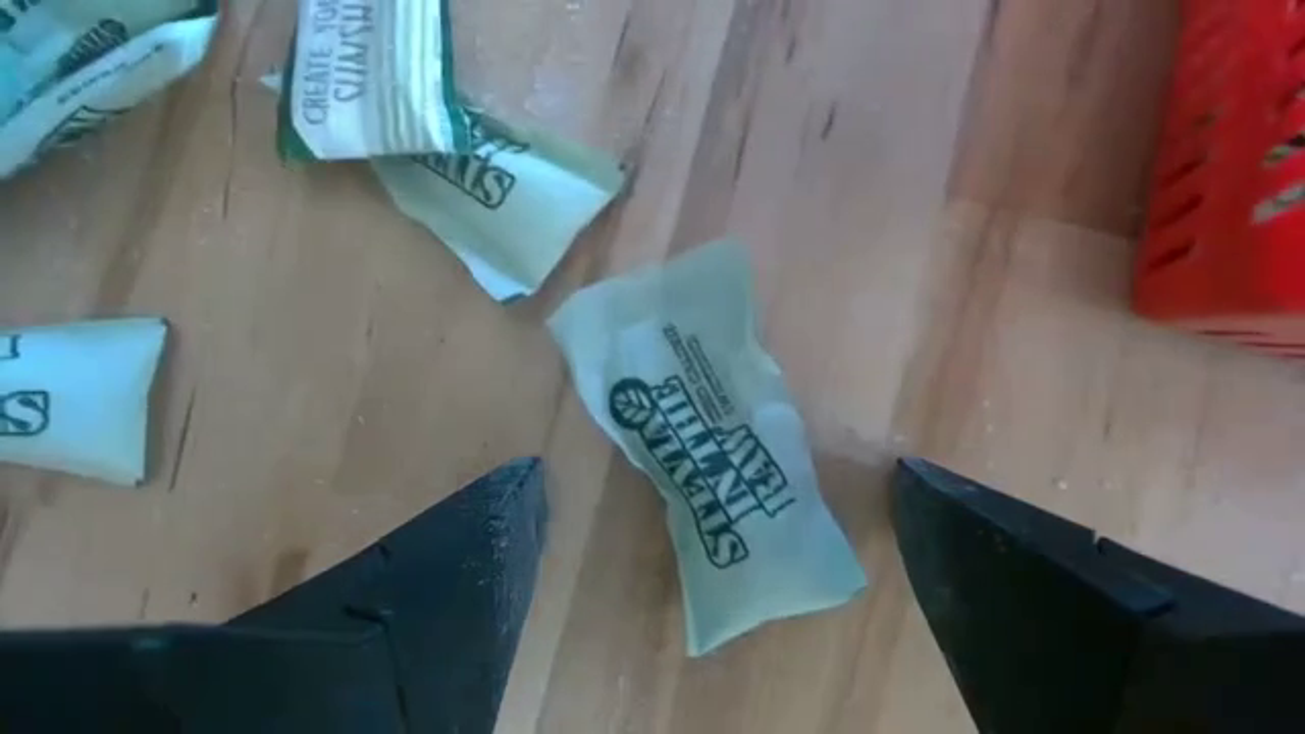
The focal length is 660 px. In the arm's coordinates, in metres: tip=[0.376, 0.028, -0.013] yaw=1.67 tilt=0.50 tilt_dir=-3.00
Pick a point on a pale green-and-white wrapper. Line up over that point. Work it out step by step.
Pale green-and-white wrapper: at (677, 376)
Going straight down, the gripper lands at: (726, 482)
Error right in the image ≈ -0.008 m
Error up in the image ≈ 0.018 m
Image right, in the arm's axes = (cos(yaw), sin(yaw)) = (cos(1.67), sin(1.67)) = (-0.099, 0.995)
Image up, in the arm's axes = (-sin(yaw), cos(yaw)) = (-0.995, -0.099)
Move = error right × image right + error up × image up = -0.008 × (-0.099, 0.995) + 0.018 × (-0.995, -0.099) = (-0.017, -0.010) m
New position = tip + move = (0.376, 0.028) + (-0.017, -0.010) = (0.359, 0.018) m
Distance to move = √((-0.017)² + (-0.010)²) = 0.01972 m
Lined up before the move (within 0.02 m)? 0.01972 < 0.02, so yes
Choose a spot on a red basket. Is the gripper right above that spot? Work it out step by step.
Red basket: at (1220, 264)
Going straight down, the gripper lands at: (726, 482)
Error right in the image ≈ 0.065 m
Error up in the image ≈ 0.031 m
Image right, in the arm's axes = (cos(yaw), sin(yaw)) = (cos(1.67), sin(1.67)) = (-0.099, 0.995)
Image up, in the arm's axes = (-sin(yaw), cos(yaw)) = (-0.995, -0.099)
Move = error right × image right + error up × image up = 0.065 × (-0.099, 0.995) + 0.031 × (-0.995, -0.099) = (-0.037, 0.062) m
New position = tip + move = (0.376, 0.028) + (-0.037, 0.062) = (0.339, 0.090) m
Distance to move = √((-0.037)² + 0.062²) = 0.072 m
Lined up (within 0.02 m)? 0.072 ≥ 0.02, so no
